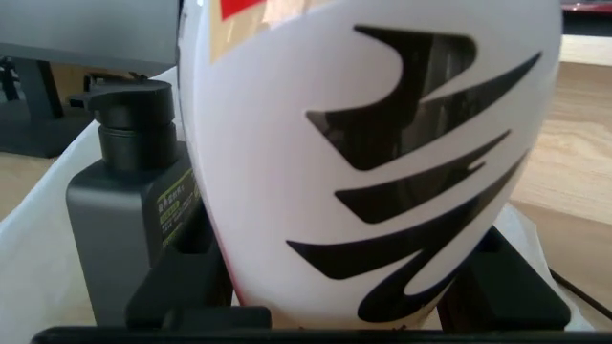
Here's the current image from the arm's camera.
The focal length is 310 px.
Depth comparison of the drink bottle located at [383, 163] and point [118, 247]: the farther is point [118, 247].
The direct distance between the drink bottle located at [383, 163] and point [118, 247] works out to 130 mm.
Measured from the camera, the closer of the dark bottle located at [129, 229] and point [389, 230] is point [389, 230].
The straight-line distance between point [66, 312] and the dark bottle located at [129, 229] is 60 mm.
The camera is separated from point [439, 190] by 58 mm.
